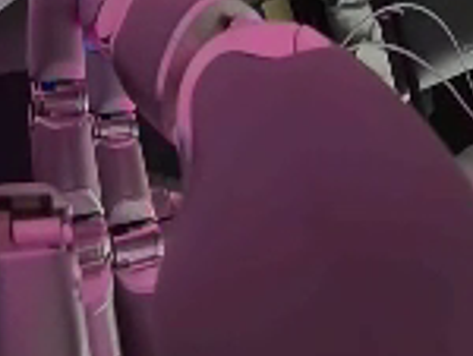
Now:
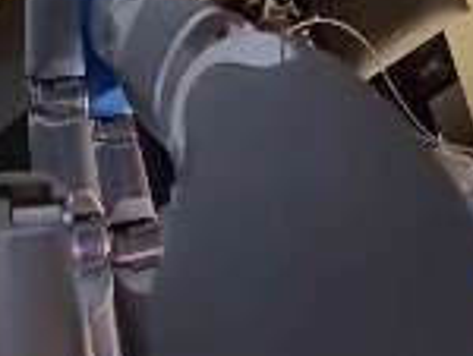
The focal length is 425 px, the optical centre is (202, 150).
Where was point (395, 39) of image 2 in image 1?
[466, 50]
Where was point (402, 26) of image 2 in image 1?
[470, 40]
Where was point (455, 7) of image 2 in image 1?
out of view
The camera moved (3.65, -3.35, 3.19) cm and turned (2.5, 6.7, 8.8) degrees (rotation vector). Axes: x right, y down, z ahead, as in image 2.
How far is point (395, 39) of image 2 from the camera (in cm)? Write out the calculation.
Same point in image 1: (466, 50)
Lens distortion: too large to triangulate
Depth by eye ≈ 135.5 cm
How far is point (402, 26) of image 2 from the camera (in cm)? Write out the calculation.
Same point in image 1: (470, 40)
Lens distortion: too large to triangulate
Depth by eye ≈ 133.5 cm
